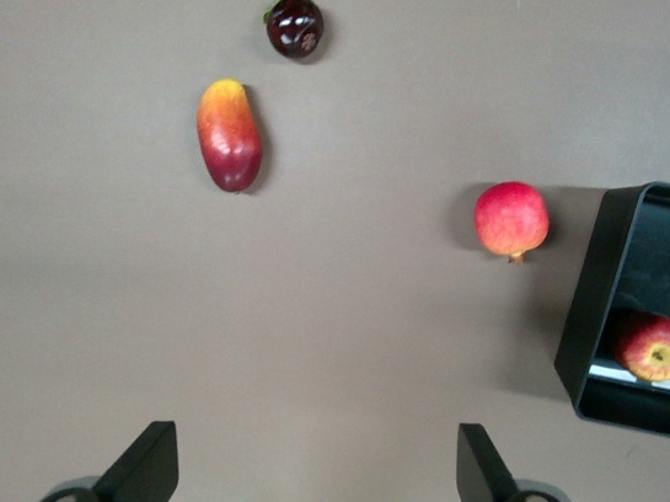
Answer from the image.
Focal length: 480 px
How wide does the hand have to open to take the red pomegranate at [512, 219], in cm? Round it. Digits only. 8
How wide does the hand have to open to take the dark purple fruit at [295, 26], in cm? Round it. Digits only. 6
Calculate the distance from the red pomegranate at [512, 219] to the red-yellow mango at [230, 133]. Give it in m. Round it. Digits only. 0.31
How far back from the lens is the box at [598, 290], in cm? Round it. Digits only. 49
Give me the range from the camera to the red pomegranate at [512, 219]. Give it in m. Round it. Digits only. 0.48
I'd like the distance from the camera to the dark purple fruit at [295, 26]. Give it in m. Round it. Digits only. 0.48
